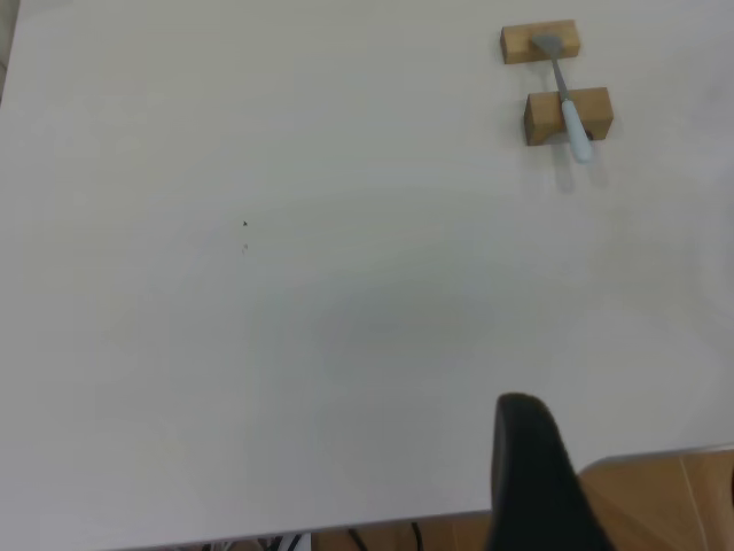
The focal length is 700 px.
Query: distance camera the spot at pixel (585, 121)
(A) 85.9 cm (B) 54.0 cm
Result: (B) 54.0 cm
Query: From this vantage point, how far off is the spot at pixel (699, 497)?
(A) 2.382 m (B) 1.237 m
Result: (B) 1.237 m
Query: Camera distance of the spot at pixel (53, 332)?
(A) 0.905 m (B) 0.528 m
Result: (B) 0.528 m
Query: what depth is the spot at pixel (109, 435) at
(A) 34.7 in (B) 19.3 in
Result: (B) 19.3 in
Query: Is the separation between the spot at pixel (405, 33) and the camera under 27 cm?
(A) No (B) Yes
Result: (A) No
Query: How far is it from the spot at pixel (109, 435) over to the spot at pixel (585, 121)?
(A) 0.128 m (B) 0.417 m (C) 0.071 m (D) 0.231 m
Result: (B) 0.417 m
